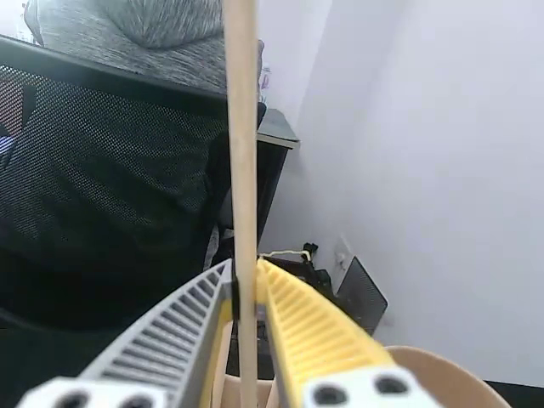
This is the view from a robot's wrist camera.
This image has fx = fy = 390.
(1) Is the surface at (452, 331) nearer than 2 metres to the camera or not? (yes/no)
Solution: Yes.
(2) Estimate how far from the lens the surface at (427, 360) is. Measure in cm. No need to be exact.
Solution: That's 19 centimetres.
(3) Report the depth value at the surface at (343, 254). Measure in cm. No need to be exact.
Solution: Depth: 131 centimetres.
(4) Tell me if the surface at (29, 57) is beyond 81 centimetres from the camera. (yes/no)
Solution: No.
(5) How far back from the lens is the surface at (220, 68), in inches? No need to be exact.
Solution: The camera is 24 inches from the surface at (220, 68).
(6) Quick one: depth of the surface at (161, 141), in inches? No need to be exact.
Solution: Close to 23 inches.
